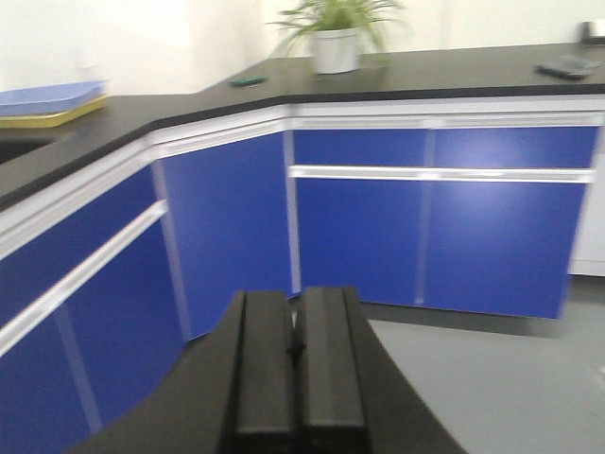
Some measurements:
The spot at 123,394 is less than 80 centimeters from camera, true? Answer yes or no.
No.
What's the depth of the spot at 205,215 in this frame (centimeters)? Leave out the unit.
127.5
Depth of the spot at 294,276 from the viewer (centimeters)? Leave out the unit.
153.3
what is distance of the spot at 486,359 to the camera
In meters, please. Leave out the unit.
1.349
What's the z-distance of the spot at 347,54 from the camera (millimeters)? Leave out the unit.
1453
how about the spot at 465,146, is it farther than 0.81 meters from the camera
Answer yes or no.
Yes.
